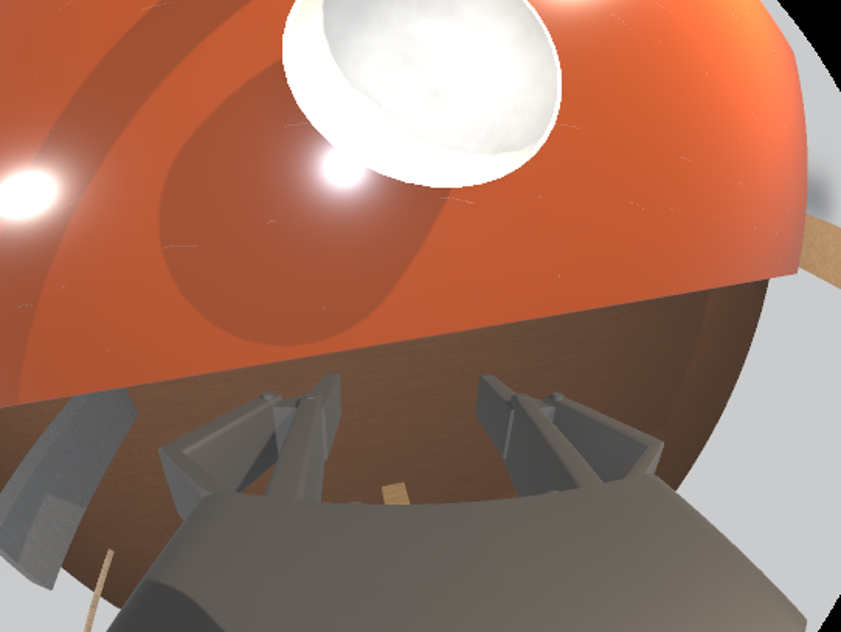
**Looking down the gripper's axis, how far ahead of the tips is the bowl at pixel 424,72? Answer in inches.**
Still 2.2 in.

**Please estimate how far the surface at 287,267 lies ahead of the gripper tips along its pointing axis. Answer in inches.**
3.1 in.

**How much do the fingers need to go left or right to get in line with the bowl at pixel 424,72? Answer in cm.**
1.5 cm right, roughly.

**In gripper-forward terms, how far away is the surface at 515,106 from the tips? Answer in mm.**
51 mm more.

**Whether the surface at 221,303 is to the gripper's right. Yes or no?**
no

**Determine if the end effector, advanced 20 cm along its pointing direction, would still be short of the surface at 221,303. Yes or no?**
no

